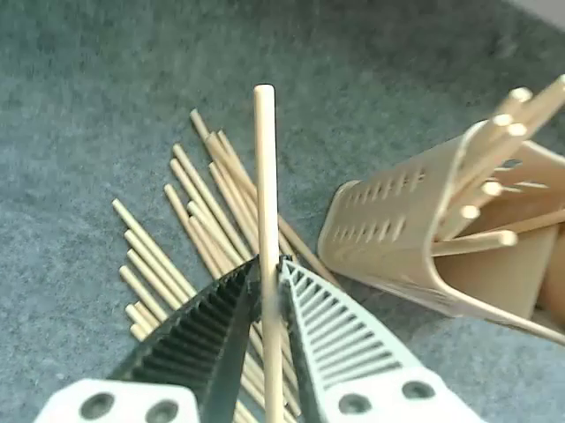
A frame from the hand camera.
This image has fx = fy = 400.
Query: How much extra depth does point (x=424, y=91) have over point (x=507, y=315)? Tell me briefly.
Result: That's about 172 mm.
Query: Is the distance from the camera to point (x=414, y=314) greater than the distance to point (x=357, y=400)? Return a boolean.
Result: true
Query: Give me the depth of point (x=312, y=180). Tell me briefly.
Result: 312 mm or so.
